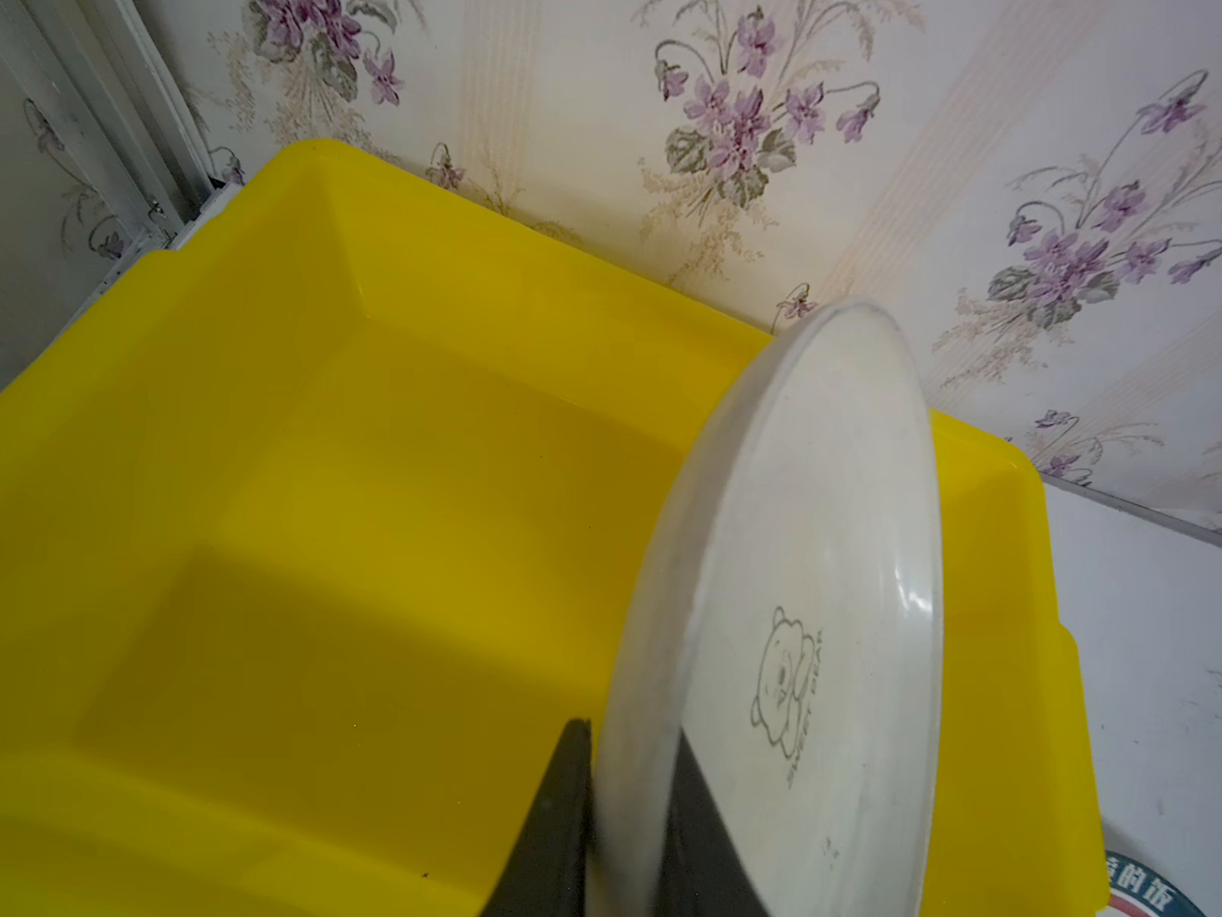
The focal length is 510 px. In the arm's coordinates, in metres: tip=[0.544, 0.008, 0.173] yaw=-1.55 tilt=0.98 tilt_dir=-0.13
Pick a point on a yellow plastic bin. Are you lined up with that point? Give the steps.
Yellow plastic bin: pixel (274, 545)
Spot straight below the gripper: (544, 753)
Gap right in the image ≈ -0.127 m
Gap up in the image ≈ 0.078 m
Image right, in the arm's axes = (cos(yaw), sin(yaw)) = (cos(-1.55), sin(-1.55)) = (0.021, -1.000)
Image up, in the arm's axes = (-sin(yaw), cos(yaw)) = (1.000, 0.021)
Move = gap right × image right + gap up × image up = -0.127 × (0.021, -1.000) + 0.078 × (1.000, 0.021) = (0.075, 0.129) m
Goal = tip + move = (0.544, 0.008) + (0.075, 0.129) = (0.619, 0.137) m
Length of the move = √(0.075² + 0.129²) = 0.149 m
Lined up (within 0.02 m)? 0.149 ≥ 0.02, so no
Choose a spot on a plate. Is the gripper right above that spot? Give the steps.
Plate: pixel (783, 628)
Spot straight below the gripper: (544, 753)
Gap right in the image ≈ 0.048 m
Gap up in the image ≈ 0.025 m
Image right, in the arm's axes = (cos(yaw), sin(yaw)) = (cos(-1.55), sin(-1.55)) = (0.021, -1.000)
Image up, in the arm's axes = (-sin(yaw), cos(yaw)) = (1.000, 0.021)
Move = gap right × image right + gap up × image up = 0.048 × (0.021, -1.000) + 0.025 × (1.000, 0.021) = (0.026, -0.047) m
Goal = tip + move = (0.544, 0.008) + (0.026, -0.047) = (0.570, -0.039) m
Length of the move = √(0.026² + (-0.047)²) = 0.054 m
Lined up (within 0.02 m)? 0.054 ≥ 0.02, so no
